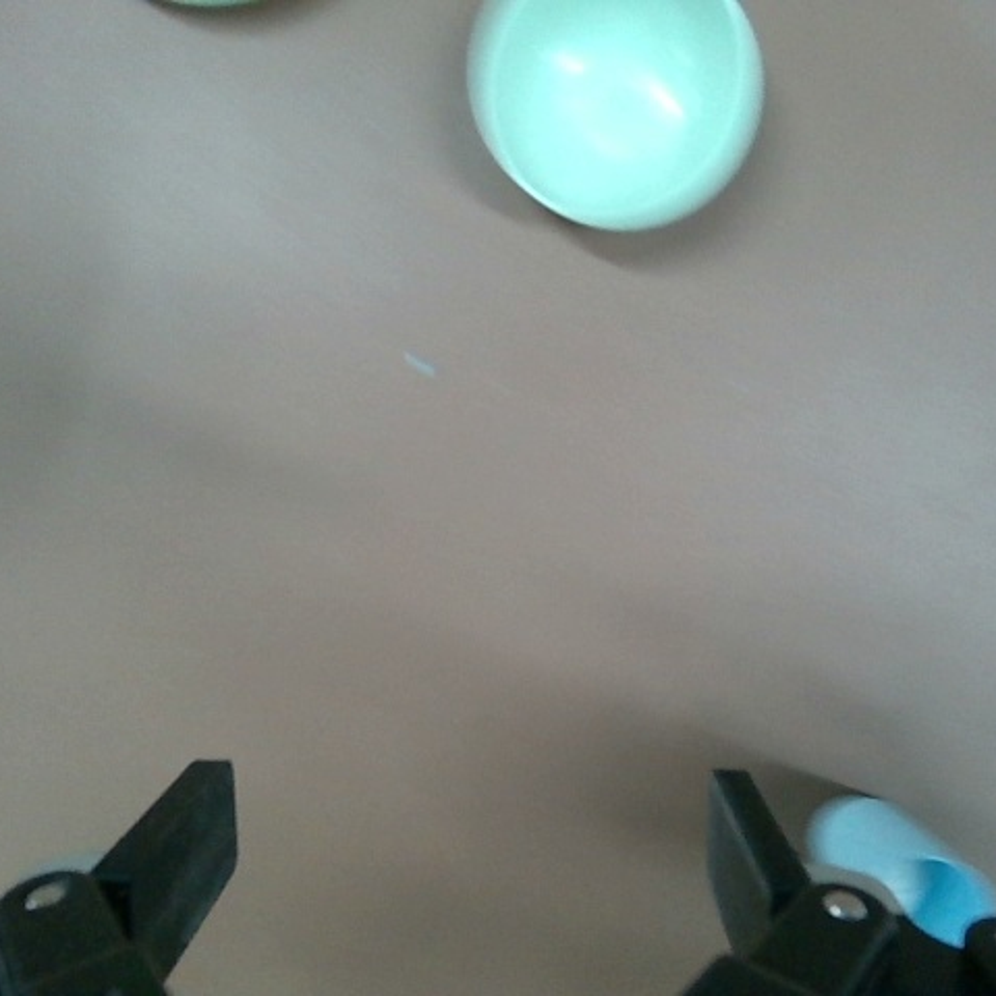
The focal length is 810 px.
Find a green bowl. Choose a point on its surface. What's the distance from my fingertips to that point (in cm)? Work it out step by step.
Where the fingertips would meet: at (472, 811), depth ≈ 16.4 cm
Green bowl: at (615, 108), depth ≈ 43.2 cm
Ahead = object depth − fingertip depth = 43.2 − 16.4 = 26.8 cm
Right of the fingertips ≈ 6.0 cm
Down from the fingertips ≈ -27.7 cm
Total distance = √(ahead² + right² + down²) = √(26.8² + 6.0² + (-27.7)²) = 39.0 cm
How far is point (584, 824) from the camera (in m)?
0.497
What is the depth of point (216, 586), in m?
0.487
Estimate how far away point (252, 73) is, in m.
0.447
